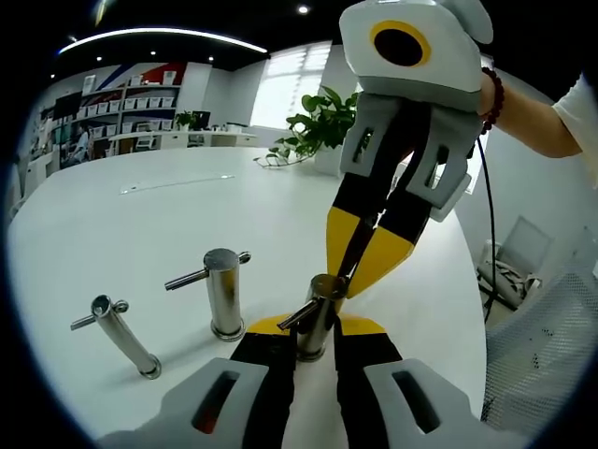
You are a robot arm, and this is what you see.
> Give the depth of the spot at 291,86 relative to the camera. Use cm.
I'd estimate 286.2 cm.
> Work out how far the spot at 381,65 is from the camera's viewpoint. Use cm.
Somewhere near 7.0 cm.
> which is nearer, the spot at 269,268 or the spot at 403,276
The spot at 269,268.
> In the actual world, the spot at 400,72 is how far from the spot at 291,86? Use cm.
The distance is about 373.6 cm.
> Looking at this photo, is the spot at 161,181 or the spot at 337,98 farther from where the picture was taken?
The spot at 337,98 is the farther one.
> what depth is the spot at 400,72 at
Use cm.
6.8 cm or so.
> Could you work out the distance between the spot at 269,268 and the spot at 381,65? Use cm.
About 19.0 cm.
